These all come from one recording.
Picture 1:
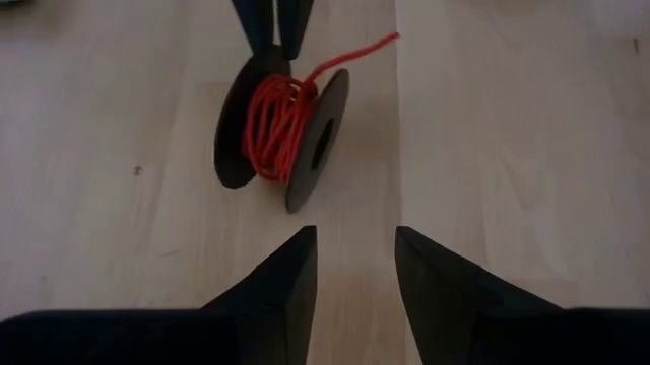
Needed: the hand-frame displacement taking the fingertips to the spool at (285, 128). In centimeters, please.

Left: 2.7 cm / up: 3.2 cm / forward: 3.7 cm

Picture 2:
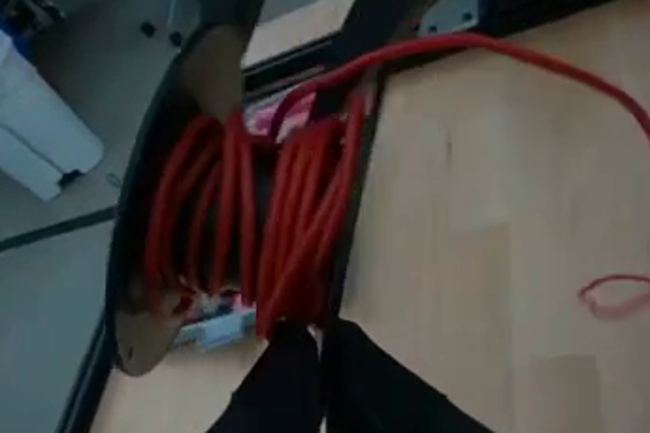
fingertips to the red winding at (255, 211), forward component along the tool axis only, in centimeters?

1.0 cm

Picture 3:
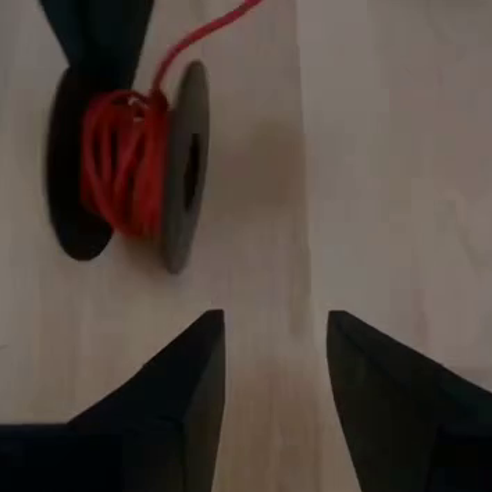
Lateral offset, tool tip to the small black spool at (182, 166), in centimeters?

Left: 2.8 cm

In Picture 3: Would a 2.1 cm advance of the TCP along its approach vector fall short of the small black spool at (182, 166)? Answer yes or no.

Yes

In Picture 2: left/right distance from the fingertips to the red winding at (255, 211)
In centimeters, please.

Left: 1.4 cm

